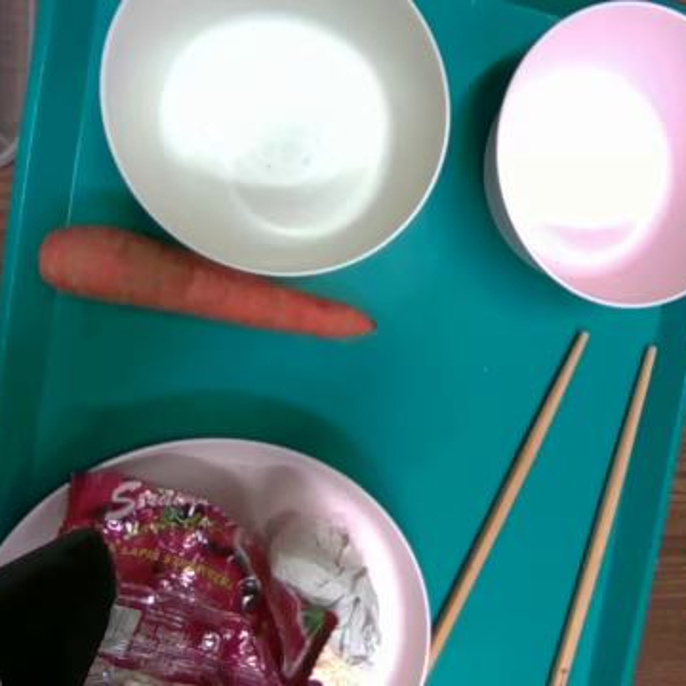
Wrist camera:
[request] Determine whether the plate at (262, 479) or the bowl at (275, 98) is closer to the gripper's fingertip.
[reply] plate
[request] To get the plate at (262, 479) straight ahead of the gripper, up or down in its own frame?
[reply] down
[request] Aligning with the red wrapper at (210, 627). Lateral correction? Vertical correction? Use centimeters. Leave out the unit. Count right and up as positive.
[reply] (-8, -14)
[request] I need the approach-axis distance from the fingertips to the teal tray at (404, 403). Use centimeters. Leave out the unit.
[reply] 17
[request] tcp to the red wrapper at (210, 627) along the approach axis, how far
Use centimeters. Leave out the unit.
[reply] 10
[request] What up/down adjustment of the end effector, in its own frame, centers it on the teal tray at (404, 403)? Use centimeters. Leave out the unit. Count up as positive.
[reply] -8
